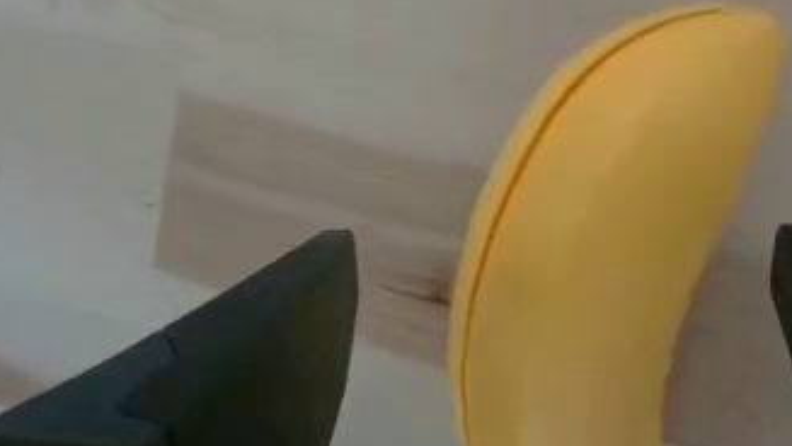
gripper lateral delta to the yellow banana at (x=599, y=275): right 0.5cm
up-down alignment to the yellow banana at (x=599, y=275), tool frame: down 0.5cm
